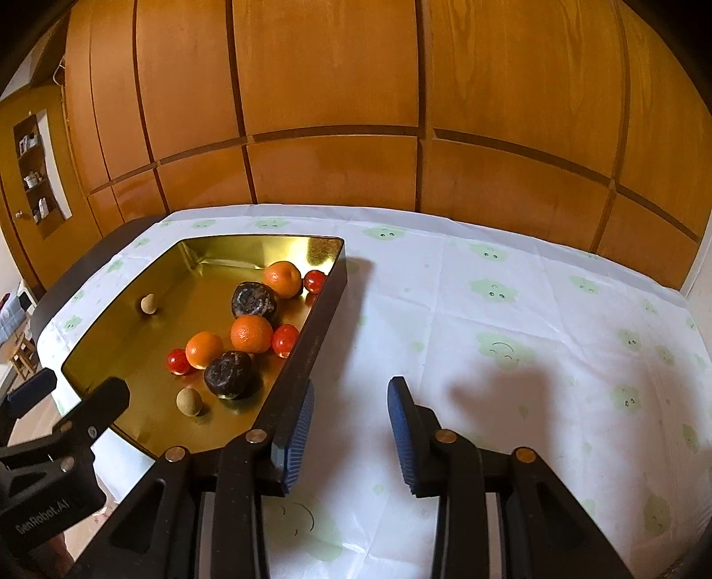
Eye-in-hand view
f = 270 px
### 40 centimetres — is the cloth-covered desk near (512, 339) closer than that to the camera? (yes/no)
yes

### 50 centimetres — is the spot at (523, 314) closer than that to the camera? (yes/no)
yes

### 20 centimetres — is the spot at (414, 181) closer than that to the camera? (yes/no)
no

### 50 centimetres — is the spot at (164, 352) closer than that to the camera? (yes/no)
yes

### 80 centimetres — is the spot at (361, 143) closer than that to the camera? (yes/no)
yes

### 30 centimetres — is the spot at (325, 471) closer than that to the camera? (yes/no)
yes

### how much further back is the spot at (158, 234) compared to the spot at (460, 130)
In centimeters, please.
around 17.0 centimetres

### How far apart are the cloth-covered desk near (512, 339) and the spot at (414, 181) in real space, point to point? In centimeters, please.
around 34.1 centimetres

